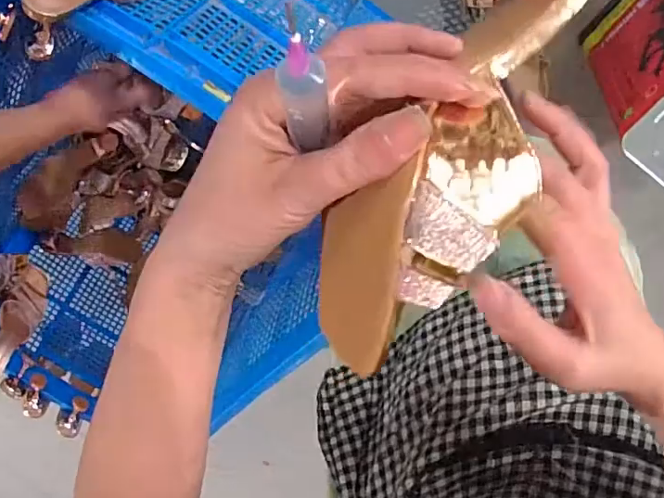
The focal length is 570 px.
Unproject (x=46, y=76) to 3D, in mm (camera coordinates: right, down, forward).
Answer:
(-434, -268, 756)

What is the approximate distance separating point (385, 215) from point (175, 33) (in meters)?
0.415

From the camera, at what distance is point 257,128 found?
0.219 meters

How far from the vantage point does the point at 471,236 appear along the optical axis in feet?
0.702

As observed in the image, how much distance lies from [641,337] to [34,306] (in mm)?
1091

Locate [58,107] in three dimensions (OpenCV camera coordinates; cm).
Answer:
(-27.2, -14.5, 50.6)

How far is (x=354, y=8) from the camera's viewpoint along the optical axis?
834 millimetres

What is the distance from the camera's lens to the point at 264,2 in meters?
0.686

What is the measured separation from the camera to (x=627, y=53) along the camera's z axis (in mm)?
651

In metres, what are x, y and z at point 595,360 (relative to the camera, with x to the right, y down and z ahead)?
(0.122, 0.050, 0.241)

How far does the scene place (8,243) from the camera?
108.4cm

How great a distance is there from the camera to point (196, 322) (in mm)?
264

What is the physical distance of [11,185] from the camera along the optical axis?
0.895 m

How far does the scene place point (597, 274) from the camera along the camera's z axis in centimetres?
23.5
